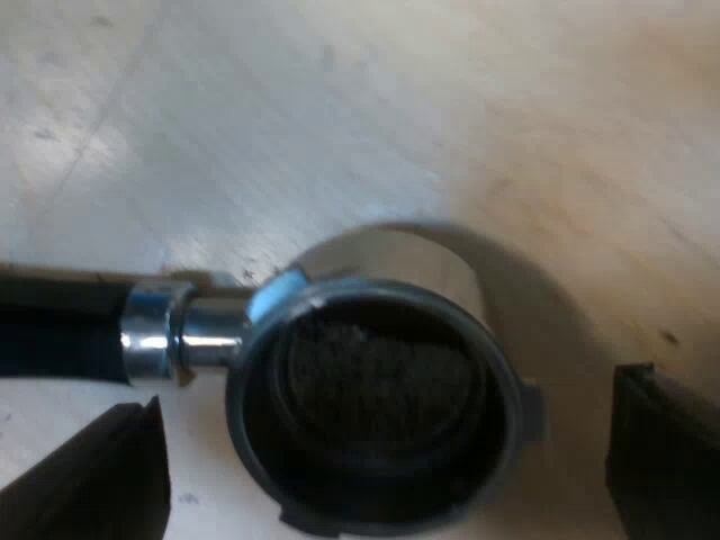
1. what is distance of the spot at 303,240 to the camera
Maybe 174 millimetres.
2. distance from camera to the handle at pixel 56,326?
161 millimetres from the camera.
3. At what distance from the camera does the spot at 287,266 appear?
Around 175 millimetres.
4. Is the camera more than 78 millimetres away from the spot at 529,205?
Yes
